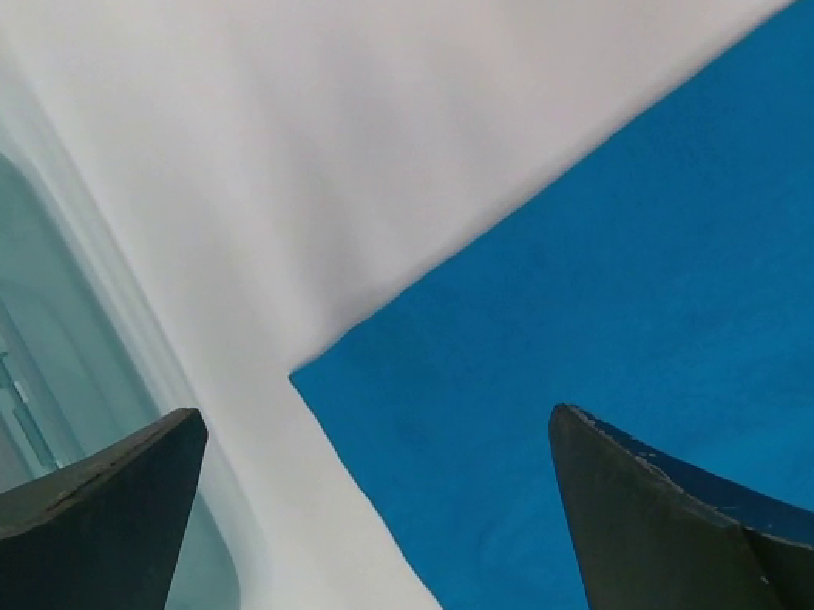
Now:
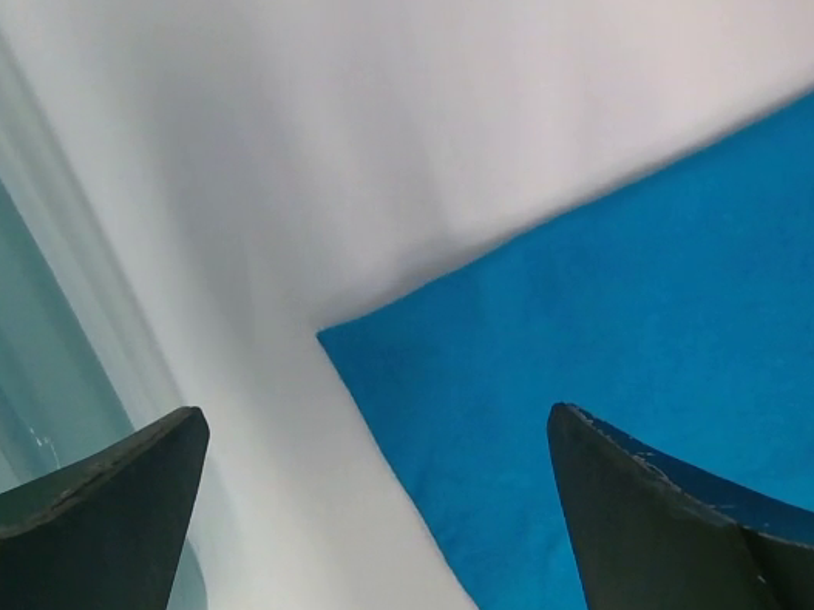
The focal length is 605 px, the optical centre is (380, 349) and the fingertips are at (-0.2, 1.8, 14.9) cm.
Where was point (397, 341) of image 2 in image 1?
[343, 376]
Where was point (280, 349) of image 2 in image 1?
[267, 390]
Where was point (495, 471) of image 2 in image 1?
[427, 476]
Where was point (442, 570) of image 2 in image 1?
[403, 565]
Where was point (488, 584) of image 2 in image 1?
[438, 576]
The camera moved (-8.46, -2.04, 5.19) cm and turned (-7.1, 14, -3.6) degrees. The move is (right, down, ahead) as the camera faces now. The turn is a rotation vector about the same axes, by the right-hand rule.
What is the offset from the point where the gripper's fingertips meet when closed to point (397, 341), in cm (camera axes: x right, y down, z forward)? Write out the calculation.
Match in image 1: (343, 376)
Lens distortion: small
With the camera's turn undone = (343, 376) rotated by (7.1, -14, 3.6) degrees = (190, 293)
Shift in x = 190 - 397 = -207 px
Pixels from centre = 190 - 380 = -190 px
Depth = (focal length * move right - pixels from centre * move ahead) / shift = (605 * (-8.46) - (-190) * 5.19) / (-207) = (-5118.3 - (-986.1)) / (-207) = -4132.2 / (-207) = 20.0 cm
Right of the camera = (x - centre x) * depth / focal length = (397 - 380) * 20.0 / 605 = 0.6 cm
Down from the camera = (y - centre y) * depth / focal length = (341 - 349) * 20.0 / 605 = -0.3 cm
From the fingertips = (right, down, depth) - fingertips = (0.6, -0.3, 20.0) - (-0.2, 1.8, 14.9) = (0.8, -2.1, 5.1) cm
If I closed now, would that point be between the fingertips? no
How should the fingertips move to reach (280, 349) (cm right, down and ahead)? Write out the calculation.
Match in image 1: (267, 390)
Lens distortion: small
With the camera's turn undone = (267, 390) rotated by (7.1, -14, 3.6) degrees = (103, 302)
Shift in x = 103 - 280 = -177 px
Pixels from centre = 103 - 380 = -277 px
Depth = (focal length * move right - pixels from centre * move ahead) / shift = (605 * (-8.46) - (-277) * 5.19) / (-177) = (-5118.3 - (-1437.63)) / (-177) = -3680.67 / (-177) = 20.8 cm
Right of the camera = (x - centre x) * depth / focal length = (280 - 380) * 20.8 / 605 = -3.4 cm
Down from the camera = (y - centre y) * depth / focal length = (349 - 349) * 20.8 / 605 = 0.0 cm
From the fingertips = (right, down, depth) - fingertips = (-3.4, 0.0, 20.8) - (-0.2, 1.8, 14.9) = (-3.2, -1.8, 5.9) cm
If I closed now, would that point be between the fingertips? no
